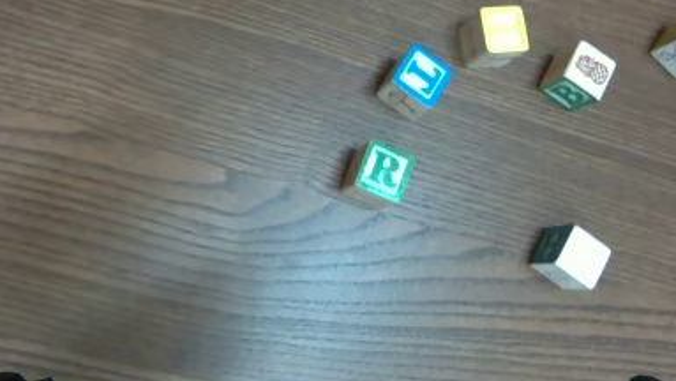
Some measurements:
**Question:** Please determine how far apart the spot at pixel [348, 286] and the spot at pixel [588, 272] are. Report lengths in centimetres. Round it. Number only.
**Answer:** 15

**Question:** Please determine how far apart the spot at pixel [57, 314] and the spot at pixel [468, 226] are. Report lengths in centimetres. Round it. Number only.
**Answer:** 25

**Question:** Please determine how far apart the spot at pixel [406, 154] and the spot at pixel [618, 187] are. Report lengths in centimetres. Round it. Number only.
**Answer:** 17

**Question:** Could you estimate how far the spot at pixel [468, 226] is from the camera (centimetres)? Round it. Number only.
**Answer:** 38

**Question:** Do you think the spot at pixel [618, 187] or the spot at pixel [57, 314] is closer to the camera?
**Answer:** spot at pixel [57, 314]

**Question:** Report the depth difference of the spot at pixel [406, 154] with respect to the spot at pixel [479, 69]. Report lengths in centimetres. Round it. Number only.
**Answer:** -6

